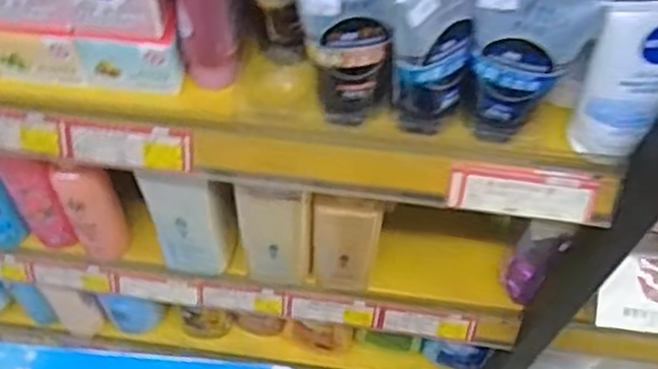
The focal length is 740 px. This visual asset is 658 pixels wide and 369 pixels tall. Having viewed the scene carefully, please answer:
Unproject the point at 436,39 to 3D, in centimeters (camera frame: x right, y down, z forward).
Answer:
(6.5, -8.9, 45.5)

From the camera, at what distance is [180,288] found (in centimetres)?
78.1

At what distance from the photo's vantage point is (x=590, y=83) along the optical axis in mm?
474

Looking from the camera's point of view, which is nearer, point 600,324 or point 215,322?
point 600,324

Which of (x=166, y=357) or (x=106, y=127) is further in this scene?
(x=166, y=357)

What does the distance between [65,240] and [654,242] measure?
0.59m

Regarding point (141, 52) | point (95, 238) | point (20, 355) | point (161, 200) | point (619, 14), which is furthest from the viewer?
point (20, 355)

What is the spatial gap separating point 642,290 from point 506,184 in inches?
11.41

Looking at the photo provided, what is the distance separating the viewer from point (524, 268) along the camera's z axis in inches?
28.25

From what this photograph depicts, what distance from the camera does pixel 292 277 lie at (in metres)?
0.76

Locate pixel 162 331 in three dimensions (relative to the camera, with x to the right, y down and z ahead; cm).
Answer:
(-23.3, 20.5, 102.5)

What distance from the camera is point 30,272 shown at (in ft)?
2.60

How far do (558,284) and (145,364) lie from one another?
0.56 metres

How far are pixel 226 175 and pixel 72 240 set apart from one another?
248 millimetres

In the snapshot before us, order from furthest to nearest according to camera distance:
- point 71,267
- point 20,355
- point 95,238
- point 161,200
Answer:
point 20,355
point 71,267
point 95,238
point 161,200

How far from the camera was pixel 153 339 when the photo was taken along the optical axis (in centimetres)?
102.5

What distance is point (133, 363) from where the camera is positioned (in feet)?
3.22

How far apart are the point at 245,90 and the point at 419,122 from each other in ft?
0.41

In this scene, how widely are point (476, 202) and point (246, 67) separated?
0.20 m

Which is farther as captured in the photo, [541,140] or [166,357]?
[166,357]

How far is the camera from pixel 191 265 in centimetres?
74.6

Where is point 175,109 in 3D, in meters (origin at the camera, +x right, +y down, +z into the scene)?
(-0.115, -0.056, 0.544)

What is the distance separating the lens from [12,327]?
3.475 feet
